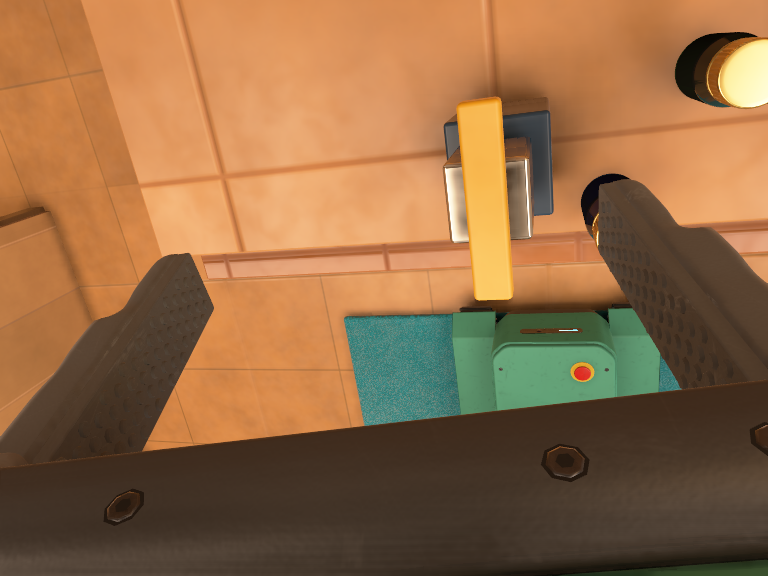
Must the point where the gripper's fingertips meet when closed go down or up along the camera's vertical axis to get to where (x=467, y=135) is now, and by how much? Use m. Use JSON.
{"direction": "up", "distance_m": 0.047}

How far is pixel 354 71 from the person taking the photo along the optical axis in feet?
1.147

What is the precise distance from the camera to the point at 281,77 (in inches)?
14.30

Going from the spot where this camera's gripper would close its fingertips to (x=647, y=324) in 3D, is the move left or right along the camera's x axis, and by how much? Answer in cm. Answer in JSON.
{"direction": "right", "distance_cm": 5.4}

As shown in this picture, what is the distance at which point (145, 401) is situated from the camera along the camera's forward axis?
123 millimetres

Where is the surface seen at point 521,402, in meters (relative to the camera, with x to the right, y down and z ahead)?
(0.307, 0.256, 1.226)

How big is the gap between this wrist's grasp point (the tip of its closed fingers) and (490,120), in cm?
7.9

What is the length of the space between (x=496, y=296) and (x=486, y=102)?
0.077 m

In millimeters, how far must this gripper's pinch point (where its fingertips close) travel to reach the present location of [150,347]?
66

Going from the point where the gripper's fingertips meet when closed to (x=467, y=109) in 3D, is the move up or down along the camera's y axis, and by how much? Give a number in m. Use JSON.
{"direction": "up", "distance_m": 0.055}

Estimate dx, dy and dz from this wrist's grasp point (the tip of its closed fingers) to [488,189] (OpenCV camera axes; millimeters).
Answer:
(38, -27, 58)

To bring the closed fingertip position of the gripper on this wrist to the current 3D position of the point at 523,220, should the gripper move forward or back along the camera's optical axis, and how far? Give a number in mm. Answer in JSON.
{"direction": "forward", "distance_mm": 67}

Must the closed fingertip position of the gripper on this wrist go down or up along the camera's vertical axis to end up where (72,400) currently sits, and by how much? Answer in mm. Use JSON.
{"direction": "down", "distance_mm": 32}

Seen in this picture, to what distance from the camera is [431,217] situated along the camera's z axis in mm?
375

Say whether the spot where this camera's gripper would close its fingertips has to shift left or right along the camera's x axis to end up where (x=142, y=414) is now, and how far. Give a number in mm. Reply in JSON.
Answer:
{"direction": "left", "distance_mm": 55}

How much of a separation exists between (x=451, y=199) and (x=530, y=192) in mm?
31

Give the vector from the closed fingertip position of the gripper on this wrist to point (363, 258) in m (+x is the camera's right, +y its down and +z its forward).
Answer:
(-0.019, -0.014, 0.304)

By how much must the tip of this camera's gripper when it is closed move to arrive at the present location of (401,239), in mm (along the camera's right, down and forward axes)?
(10, -24, 235)

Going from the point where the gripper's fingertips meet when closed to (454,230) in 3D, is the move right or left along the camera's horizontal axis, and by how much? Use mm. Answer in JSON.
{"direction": "right", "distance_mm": 27}
